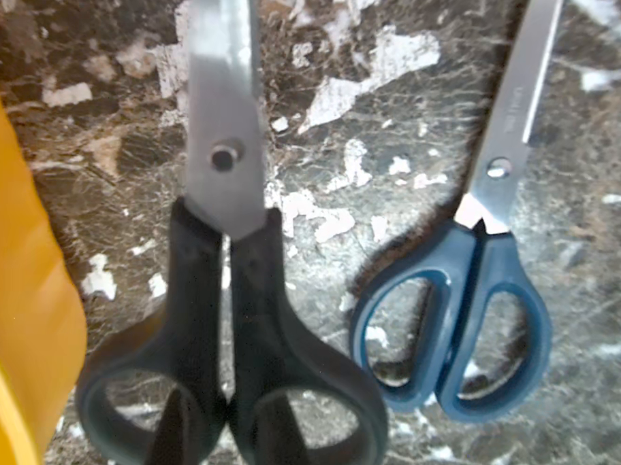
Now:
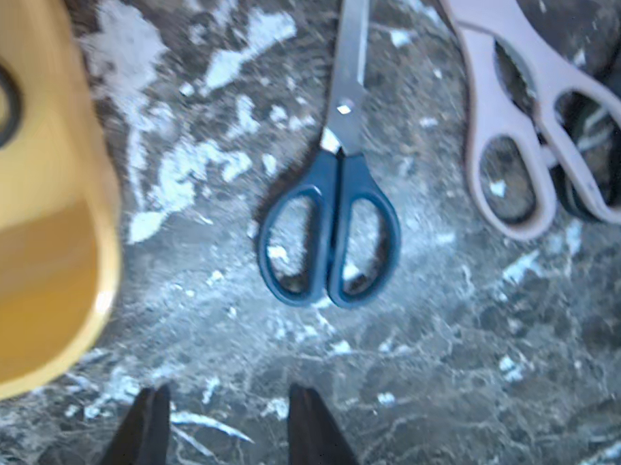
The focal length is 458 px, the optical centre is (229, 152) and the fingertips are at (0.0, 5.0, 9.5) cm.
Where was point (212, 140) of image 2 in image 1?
[306, 190]
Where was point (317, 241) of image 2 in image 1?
[433, 333]
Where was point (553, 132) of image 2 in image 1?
out of view
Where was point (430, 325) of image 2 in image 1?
[567, 449]
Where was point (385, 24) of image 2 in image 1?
[576, 59]
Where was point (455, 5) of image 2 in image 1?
out of view
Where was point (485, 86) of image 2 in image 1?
out of view
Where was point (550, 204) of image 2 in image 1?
out of view
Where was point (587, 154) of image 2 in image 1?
out of view
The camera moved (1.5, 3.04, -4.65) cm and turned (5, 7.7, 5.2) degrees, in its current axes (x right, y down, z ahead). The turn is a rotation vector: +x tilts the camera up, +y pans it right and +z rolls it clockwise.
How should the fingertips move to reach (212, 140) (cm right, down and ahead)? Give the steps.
Same point in image 1: (306, 190)
Lens distortion: small
Without the rotation = (306, 190) rotated by (-5, -7.7, -5.2) degrees = (249, 225)
Shift in y = 225 - 140 = 85 px
Pixels from centre = 225 - 152 = 73 px
Depth = (focal length * move down - pixels from centre * move ahead) / shift = (458 * 3.04 - 73 * (-4.65)) / 85 = (1392.32 - (-339.45)) / 85 = 1731.77 / 85 = 20.4 cm
Right of the camera = (x - centre x) * depth / focal length = (212 - 229) * 20.4 / 458 = -0.8 cm
Down from the camera = (y - centre y) * depth / focal length = (140 - 152) * 20.4 / 458 = -0.5 cm
From the fingertips = (right, down, depth) - fingertips = (-0.8, -0.5, 20.4) - (0.0, 5.0, 9.5) = (-0.8, -5.5, 10.9) cm
Between the fingers? no
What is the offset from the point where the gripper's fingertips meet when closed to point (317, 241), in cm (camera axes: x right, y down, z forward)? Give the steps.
Same point in image 1: (433, 333)
Lens distortion: small
Without the rotation = (433, 333) rotated by (-5, -7.7, -5.2) degrees = (386, 354)
Shift in y = 354 - 241 = 113 px
Pixels from centre = 354 - 152 = 202 px
Depth = (focal length * move down - pixels from centre * move ahead) / shift = (458 * 3.04 - 202 * (-4.65)) / 113 = (1392.32 - (-939.3)) / 113 = 2331.62 / 113 = 20.6 cm
Right of the camera ≈ 4.0 cm
Down from the camera ≈ 3.8 cm
From the fingertips = (right, down, depth) - fingertips = (4.0, 3.8, 20.6) - (0.0, 5.0, 9.5) = (4.0, -1.2, 11.1) cm
Between the fingers? no
